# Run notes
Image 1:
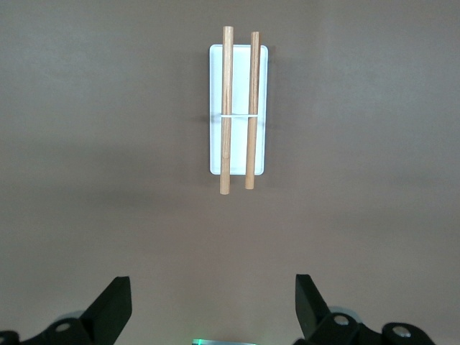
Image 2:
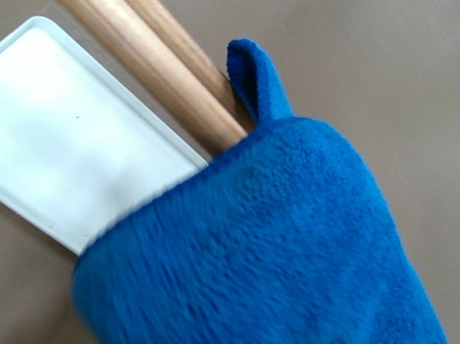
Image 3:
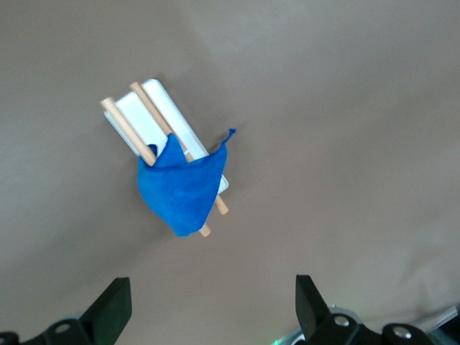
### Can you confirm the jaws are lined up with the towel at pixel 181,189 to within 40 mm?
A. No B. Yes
A.

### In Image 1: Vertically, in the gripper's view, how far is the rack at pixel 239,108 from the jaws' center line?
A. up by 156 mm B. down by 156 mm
A.

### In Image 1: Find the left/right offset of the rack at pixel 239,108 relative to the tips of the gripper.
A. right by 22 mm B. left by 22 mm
A.

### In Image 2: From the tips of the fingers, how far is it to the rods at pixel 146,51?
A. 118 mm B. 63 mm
A.

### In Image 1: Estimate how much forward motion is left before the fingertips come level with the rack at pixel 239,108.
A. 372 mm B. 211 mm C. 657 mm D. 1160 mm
A.

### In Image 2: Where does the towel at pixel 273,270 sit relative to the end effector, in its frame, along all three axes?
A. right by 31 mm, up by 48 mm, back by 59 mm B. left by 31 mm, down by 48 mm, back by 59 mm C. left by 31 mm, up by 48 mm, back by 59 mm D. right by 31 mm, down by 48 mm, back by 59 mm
A.

